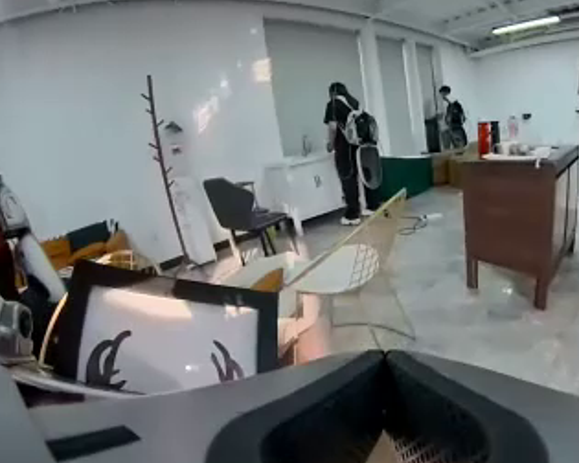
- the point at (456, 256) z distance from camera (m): 1.7
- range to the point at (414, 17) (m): 3.7
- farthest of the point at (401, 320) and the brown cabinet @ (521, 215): point at (401, 320)
